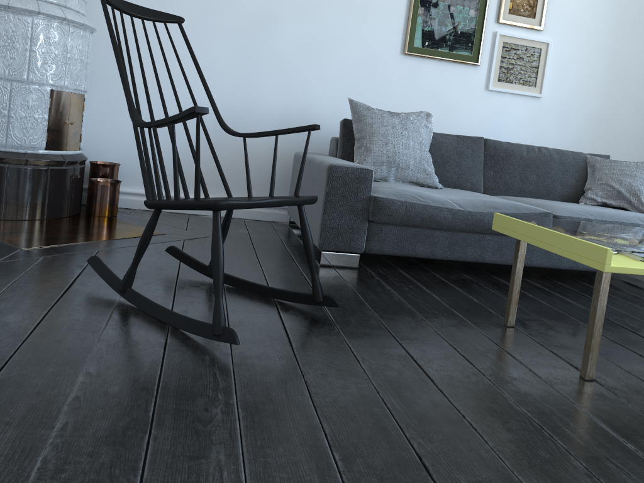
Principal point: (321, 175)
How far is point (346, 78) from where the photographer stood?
3.68 m

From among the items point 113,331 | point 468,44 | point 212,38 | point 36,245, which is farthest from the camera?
point 468,44

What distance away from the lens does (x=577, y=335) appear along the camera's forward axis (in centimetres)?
201

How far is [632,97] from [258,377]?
388 centimetres

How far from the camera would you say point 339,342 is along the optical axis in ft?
5.43

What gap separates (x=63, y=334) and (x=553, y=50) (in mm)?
3680

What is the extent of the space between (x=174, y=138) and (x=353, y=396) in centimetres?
85

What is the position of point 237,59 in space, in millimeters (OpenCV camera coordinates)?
(-539, -739, 3528)

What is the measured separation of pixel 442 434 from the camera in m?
1.19

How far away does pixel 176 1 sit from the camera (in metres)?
3.42

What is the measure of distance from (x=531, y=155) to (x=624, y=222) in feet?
2.74

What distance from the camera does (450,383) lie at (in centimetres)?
146

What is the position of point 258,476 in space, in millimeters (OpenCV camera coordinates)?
(-112, 527, 969)

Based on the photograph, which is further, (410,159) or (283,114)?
(283,114)

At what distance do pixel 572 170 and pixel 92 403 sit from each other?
10.8 ft

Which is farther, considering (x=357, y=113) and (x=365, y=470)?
(x=357, y=113)

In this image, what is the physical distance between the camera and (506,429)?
4.10 feet

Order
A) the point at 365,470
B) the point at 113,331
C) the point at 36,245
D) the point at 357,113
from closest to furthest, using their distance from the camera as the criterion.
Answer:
the point at 365,470
the point at 113,331
the point at 36,245
the point at 357,113

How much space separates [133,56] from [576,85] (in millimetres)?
3083

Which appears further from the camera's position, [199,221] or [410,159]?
[199,221]

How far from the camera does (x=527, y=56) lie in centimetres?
393

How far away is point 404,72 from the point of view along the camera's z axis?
3.76 meters

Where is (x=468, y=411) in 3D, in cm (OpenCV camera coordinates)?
(35, 56, 131)
